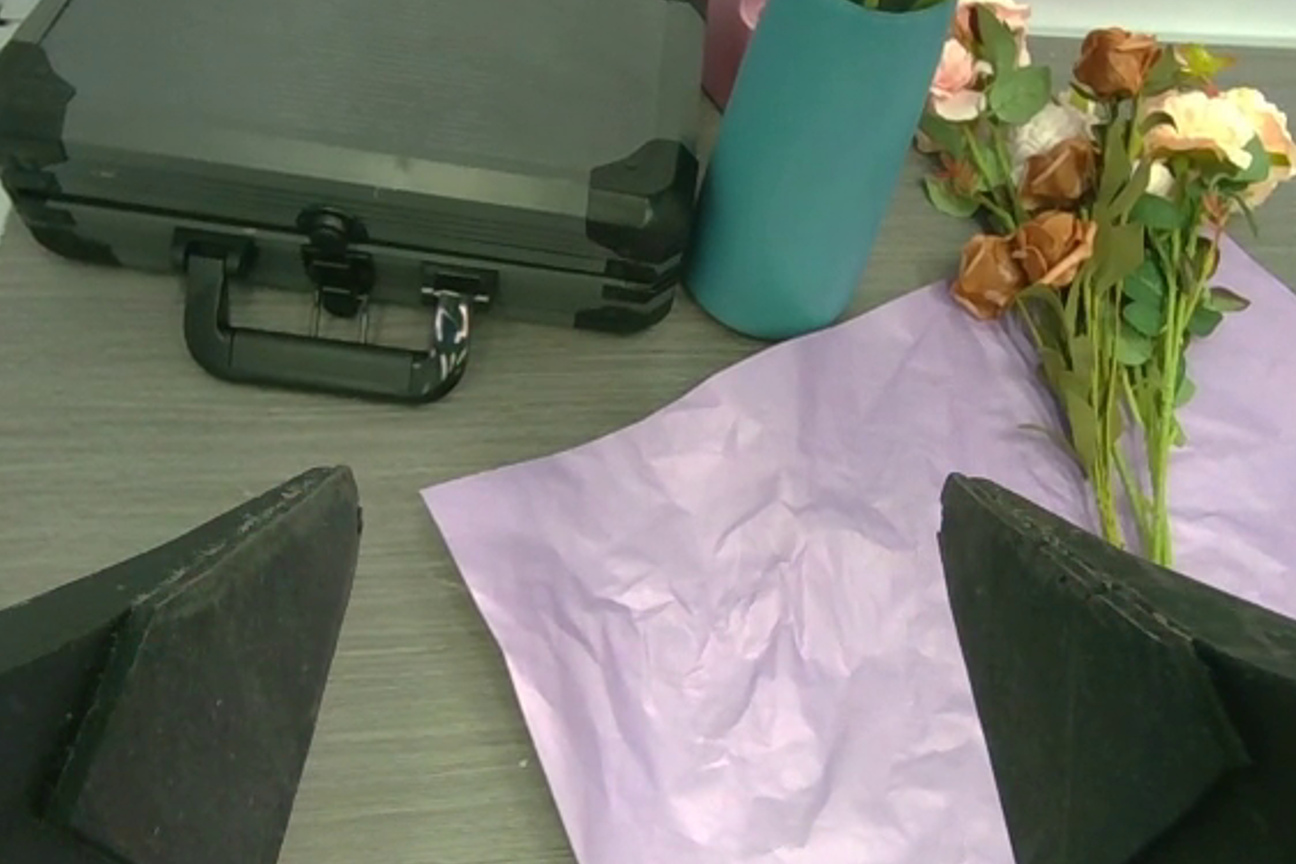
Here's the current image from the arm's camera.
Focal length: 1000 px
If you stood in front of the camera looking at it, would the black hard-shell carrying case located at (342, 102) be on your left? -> no
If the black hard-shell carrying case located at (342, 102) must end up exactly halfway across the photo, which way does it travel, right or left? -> right
